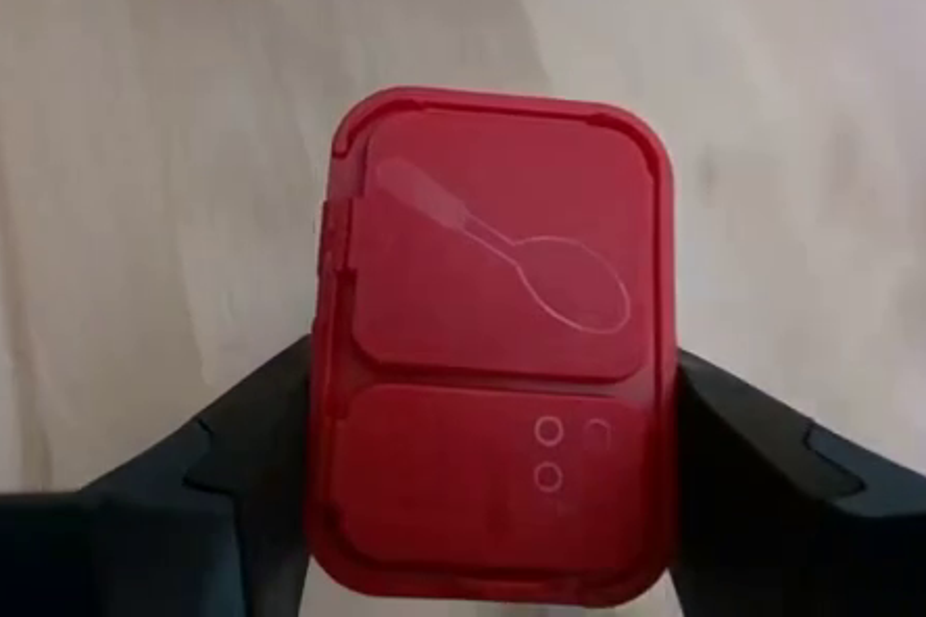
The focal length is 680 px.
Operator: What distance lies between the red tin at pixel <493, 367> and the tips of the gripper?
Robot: About 2.6 cm.
